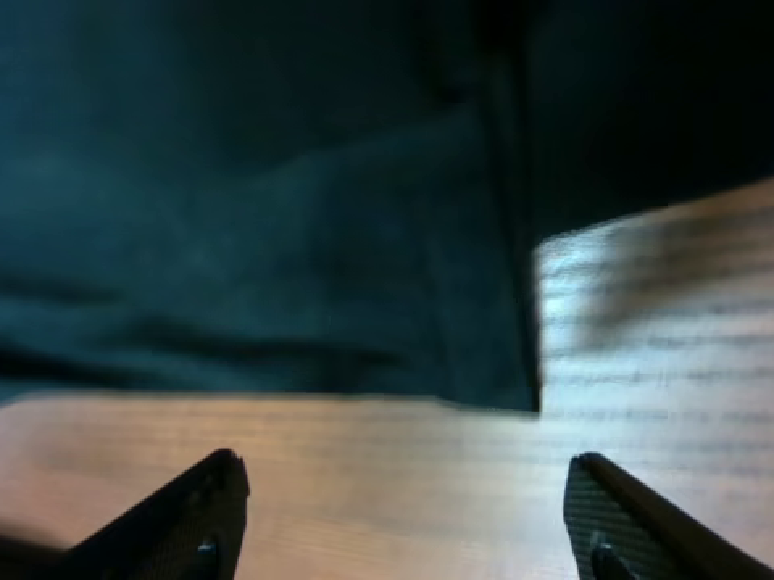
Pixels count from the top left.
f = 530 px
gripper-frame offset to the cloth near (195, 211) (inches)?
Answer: 1.9 inches to the left; 1.5 inches up; 1.7 inches forward
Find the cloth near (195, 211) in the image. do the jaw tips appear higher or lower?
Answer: lower
